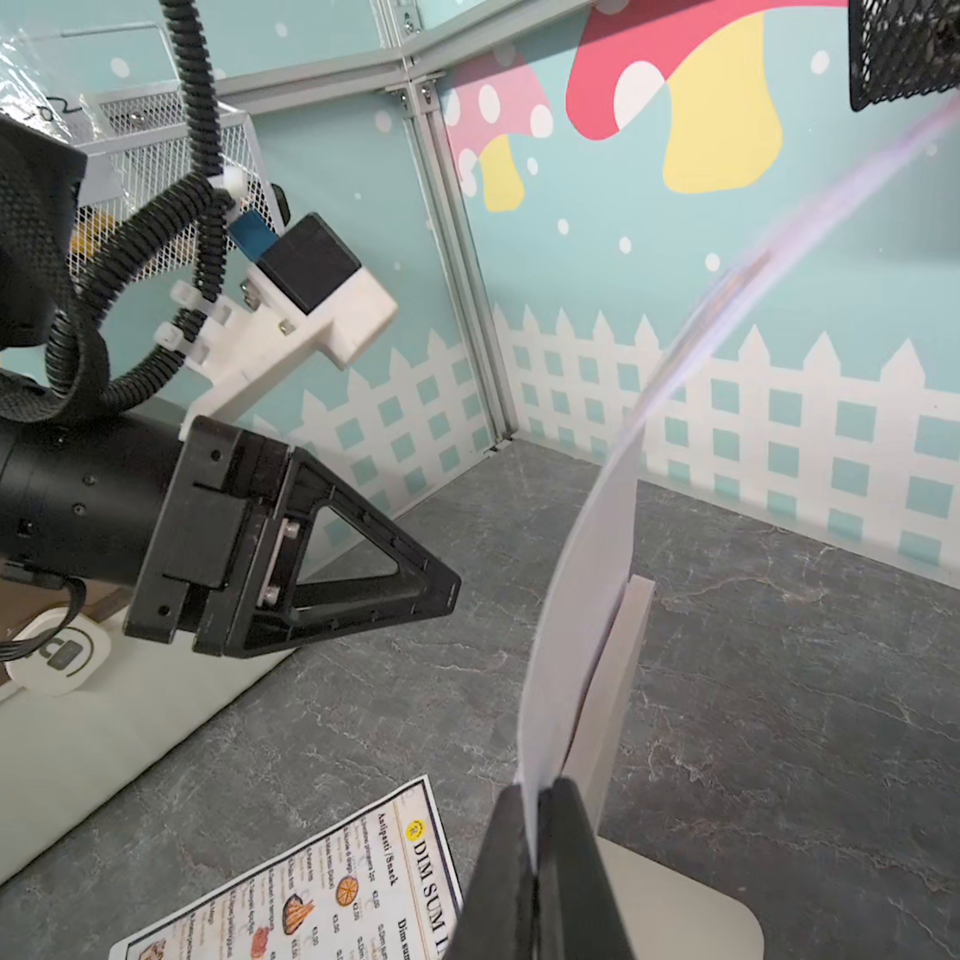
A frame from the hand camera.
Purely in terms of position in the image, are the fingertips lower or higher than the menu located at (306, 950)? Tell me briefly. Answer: The fingertips are higher in the image.
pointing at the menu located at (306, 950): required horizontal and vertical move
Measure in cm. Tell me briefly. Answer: Go 13.5 cm left and 27.8 cm down.
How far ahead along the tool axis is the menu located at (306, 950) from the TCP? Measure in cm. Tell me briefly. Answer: 12.8 cm from the fingertips.
